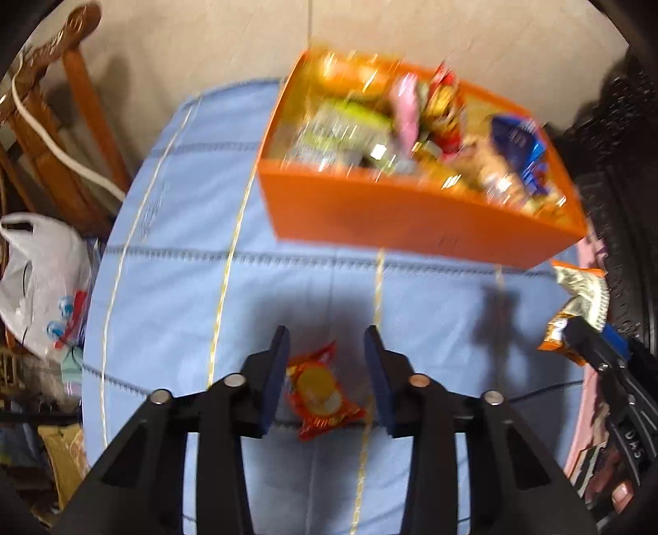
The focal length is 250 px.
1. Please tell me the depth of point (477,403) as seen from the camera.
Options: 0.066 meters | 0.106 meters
0.066 meters
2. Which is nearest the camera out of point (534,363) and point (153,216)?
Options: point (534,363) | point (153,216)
point (534,363)
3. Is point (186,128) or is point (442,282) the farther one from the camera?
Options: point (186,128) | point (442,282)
point (186,128)
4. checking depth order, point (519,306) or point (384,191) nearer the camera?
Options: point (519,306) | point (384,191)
point (384,191)
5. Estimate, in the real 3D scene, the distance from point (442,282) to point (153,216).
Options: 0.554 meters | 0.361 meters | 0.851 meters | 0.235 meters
0.361 meters
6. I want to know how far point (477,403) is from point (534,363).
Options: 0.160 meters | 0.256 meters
0.256 meters
